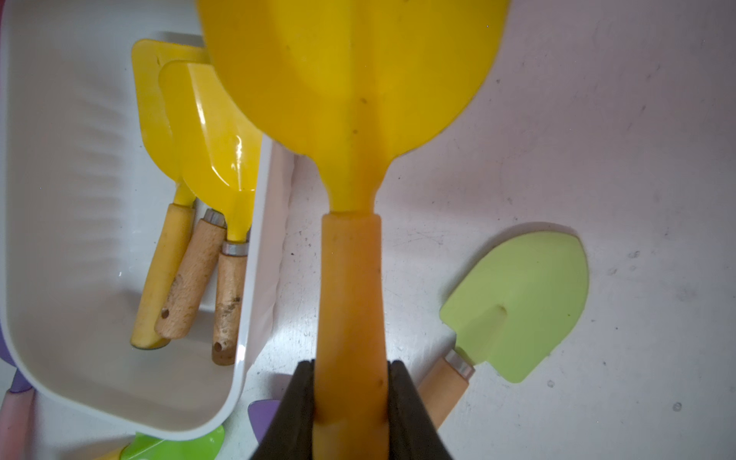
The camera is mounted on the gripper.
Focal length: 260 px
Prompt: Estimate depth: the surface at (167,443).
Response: ~23.0 centimeters

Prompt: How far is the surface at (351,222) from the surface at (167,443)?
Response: ~28.9 centimeters

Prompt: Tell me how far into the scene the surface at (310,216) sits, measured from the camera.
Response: ~19.5 centimeters

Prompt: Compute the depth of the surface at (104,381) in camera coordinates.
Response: ~17.4 centimeters

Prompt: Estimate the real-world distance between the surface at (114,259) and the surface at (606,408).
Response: ~38.6 centimeters

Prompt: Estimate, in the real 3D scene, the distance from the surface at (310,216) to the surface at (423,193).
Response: ~8.4 centimeters

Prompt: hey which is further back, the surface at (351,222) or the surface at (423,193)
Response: the surface at (423,193)

